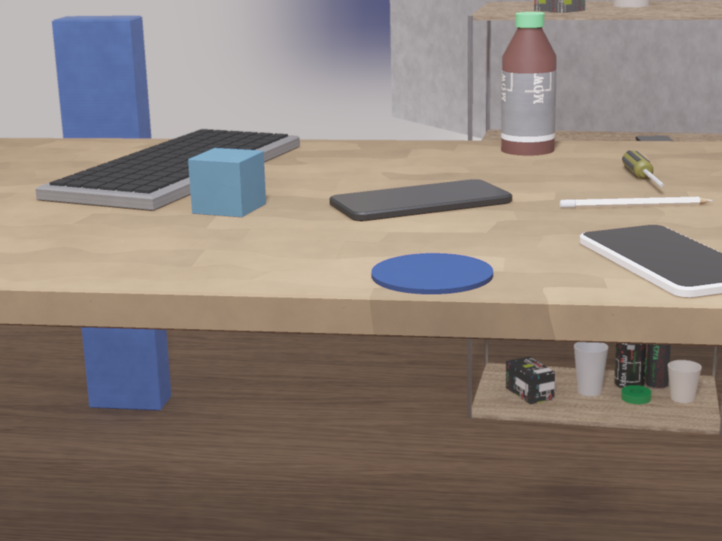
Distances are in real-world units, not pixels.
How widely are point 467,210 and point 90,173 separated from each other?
1.226 feet

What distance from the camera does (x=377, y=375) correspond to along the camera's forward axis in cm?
304.1

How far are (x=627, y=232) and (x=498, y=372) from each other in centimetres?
207.2

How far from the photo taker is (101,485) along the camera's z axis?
2.505 m

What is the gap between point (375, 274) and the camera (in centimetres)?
89.1

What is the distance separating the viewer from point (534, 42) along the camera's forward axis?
1.266 m

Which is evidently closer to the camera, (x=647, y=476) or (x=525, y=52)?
(x=525, y=52)

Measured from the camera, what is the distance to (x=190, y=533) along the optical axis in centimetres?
231.0

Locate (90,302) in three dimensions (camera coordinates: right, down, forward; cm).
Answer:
(-19.7, 2.3, 88.8)

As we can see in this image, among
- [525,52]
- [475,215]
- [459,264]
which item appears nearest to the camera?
[459,264]

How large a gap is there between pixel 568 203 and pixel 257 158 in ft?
0.919

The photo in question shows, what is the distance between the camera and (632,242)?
0.940 m

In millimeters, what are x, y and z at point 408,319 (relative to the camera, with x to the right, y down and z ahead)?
(33, 35, 855)

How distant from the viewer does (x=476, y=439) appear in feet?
8.773

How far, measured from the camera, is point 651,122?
4.924 meters

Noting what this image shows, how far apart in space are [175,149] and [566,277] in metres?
0.546

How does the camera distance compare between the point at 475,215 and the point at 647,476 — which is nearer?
the point at 475,215
